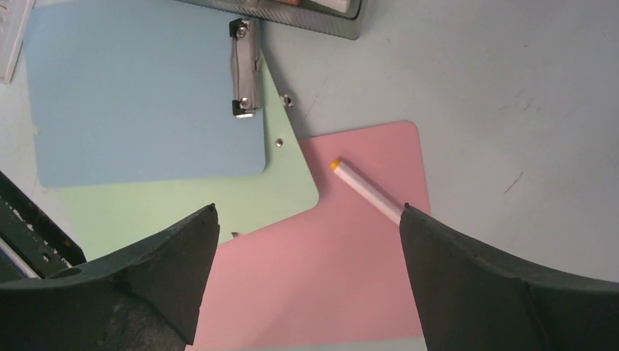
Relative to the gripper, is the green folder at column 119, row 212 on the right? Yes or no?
No.

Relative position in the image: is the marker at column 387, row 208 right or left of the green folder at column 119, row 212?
Right.

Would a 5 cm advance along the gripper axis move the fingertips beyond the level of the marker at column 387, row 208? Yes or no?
No.

